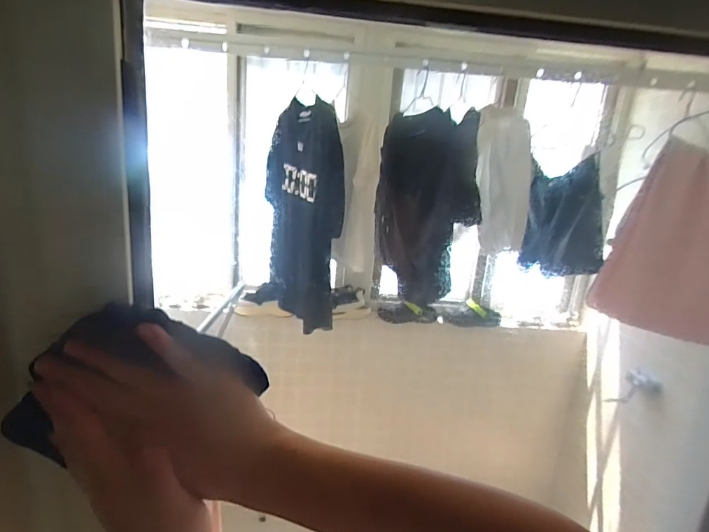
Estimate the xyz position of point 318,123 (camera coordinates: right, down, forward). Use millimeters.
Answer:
(-109, -434, 1216)

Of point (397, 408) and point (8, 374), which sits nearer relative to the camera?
point (8, 374)

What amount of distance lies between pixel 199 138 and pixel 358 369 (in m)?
1.264

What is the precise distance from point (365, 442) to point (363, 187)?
136.7cm

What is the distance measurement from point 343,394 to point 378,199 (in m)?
1.014

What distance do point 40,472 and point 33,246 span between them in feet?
0.741

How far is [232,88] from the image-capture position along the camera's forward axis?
1608mm

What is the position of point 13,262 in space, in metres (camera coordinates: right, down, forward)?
(-0.265, -0.002, 0.310)

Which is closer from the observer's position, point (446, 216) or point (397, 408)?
point (446, 216)

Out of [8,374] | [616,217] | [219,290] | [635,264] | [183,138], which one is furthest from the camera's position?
[219,290]

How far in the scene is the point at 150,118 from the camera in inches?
59.48

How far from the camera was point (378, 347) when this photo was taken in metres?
1.924

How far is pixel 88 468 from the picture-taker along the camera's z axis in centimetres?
29.8

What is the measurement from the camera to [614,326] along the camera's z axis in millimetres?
1690

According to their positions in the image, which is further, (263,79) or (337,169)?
(263,79)

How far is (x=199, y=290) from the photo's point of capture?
179.6cm

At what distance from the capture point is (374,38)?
1591 millimetres

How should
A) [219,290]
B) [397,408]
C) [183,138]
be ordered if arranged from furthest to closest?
[397,408]
[219,290]
[183,138]

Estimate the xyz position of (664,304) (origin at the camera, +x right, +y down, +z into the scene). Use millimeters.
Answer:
(808, 100, 1039)

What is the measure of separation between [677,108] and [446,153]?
2.766 feet

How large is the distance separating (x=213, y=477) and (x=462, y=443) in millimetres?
2025

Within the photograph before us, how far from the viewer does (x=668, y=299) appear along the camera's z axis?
1.017 meters

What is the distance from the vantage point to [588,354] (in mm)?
1888
